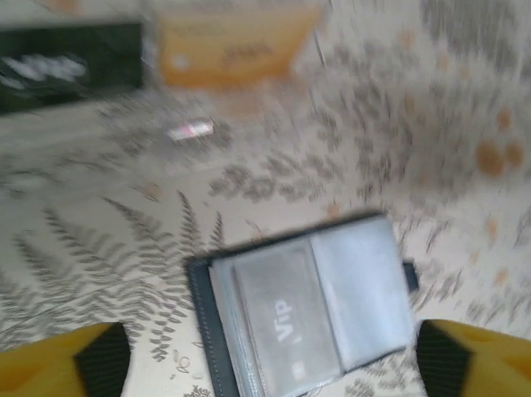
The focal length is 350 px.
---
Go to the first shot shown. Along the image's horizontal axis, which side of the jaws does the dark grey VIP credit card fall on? left
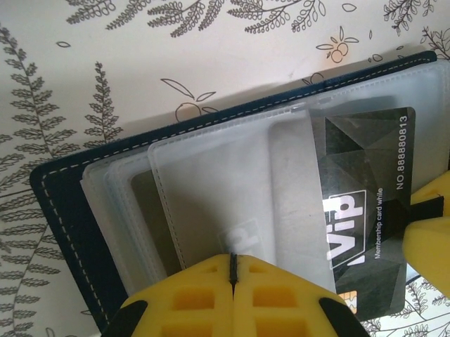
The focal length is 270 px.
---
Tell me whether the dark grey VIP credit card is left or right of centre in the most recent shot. right
